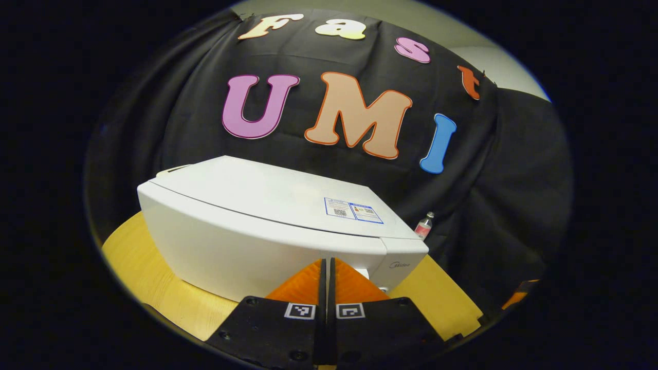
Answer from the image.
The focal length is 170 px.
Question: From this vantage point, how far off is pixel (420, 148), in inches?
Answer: around 21.5 inches

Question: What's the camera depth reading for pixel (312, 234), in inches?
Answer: around 5.8 inches

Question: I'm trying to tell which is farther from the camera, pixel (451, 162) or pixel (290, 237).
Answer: pixel (451, 162)

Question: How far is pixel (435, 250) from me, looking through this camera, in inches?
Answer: around 28.5 inches

